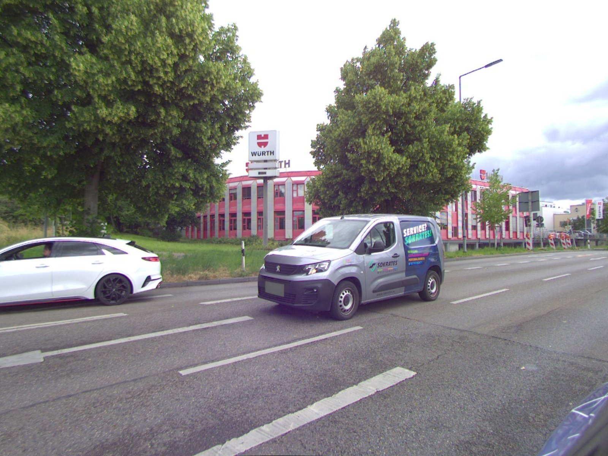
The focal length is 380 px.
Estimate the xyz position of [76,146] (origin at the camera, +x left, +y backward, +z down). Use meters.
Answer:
(7.16, -11.41, -2.47)

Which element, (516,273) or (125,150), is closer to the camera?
(125,150)

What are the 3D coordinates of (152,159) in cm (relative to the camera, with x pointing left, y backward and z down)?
(448, -1085, -194)

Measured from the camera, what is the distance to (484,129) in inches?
745

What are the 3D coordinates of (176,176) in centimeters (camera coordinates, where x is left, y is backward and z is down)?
(392, -1135, -153)

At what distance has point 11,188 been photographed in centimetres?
1115

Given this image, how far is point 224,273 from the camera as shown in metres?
12.1

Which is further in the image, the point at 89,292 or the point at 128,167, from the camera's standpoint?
the point at 128,167

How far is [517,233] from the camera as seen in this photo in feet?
177

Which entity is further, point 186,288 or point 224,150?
point 224,150

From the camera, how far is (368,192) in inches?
708

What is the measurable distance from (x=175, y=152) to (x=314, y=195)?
1050cm

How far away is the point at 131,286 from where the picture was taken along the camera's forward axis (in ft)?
25.2

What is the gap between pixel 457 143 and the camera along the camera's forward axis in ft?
56.4

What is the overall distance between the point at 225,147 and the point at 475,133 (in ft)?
43.7

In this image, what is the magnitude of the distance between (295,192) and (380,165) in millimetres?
29184

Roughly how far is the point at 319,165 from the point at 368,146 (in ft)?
22.9

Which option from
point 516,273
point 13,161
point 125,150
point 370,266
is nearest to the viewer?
point 370,266

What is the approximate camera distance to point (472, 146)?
19937 millimetres

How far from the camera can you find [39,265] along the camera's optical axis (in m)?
6.92

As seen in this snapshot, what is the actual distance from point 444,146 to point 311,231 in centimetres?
1201

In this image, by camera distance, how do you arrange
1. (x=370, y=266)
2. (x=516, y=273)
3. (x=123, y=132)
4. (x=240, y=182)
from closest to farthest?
(x=370, y=266)
(x=123, y=132)
(x=516, y=273)
(x=240, y=182)

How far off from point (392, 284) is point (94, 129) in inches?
327
